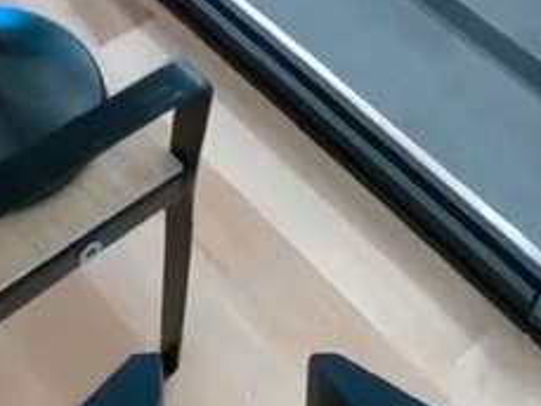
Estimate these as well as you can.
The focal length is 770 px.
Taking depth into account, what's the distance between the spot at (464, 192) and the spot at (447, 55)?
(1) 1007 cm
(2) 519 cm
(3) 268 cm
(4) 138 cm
(4) 138 cm
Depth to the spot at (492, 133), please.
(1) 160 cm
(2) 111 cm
(1) 160 cm
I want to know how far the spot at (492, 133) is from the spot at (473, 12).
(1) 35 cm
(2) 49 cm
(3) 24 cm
(1) 35 cm
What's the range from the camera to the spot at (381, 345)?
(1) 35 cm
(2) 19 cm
(1) 35 cm
